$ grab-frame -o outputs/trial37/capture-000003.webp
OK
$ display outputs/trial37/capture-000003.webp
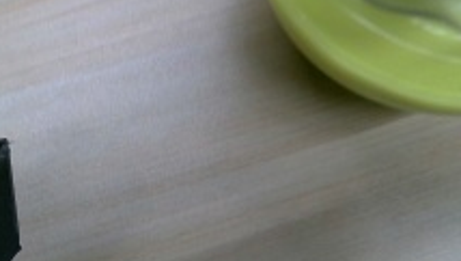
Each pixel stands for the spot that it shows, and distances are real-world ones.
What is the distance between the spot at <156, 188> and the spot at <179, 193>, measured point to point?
It comes to 0.007m.

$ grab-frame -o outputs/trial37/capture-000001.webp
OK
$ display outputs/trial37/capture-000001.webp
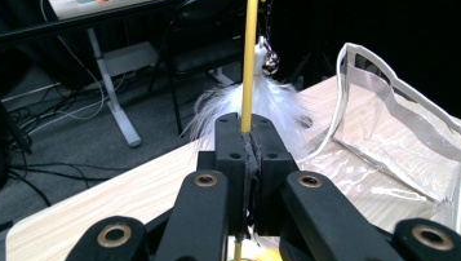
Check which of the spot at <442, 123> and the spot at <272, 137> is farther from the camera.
The spot at <442, 123>, I'd say.

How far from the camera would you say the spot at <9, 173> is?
Approximately 1.375m.

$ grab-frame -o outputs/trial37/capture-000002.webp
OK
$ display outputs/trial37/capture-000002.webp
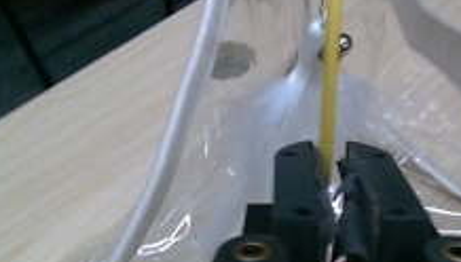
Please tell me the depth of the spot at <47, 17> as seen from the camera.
The spot at <47, 17> sits about 1.568m away.

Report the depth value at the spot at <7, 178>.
It's roughly 0.349m from the lens.

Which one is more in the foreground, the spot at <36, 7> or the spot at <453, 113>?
the spot at <453, 113>

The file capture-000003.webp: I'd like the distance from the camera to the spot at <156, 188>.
Its depth is about 0.126m.

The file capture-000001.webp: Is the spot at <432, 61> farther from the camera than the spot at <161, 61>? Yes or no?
no

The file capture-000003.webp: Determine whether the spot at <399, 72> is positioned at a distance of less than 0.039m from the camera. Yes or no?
no

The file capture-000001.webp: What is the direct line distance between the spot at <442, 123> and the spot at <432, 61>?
~0.922m

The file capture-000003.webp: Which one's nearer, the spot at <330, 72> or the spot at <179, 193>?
The spot at <330, 72>, by the look of it.

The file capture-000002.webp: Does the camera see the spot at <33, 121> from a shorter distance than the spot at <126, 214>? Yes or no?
no

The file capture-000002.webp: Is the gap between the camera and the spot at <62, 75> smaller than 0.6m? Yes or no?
no

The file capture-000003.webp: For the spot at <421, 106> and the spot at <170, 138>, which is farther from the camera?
Farther: the spot at <170, 138>

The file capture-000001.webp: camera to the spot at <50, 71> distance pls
Looks like 1.823m.

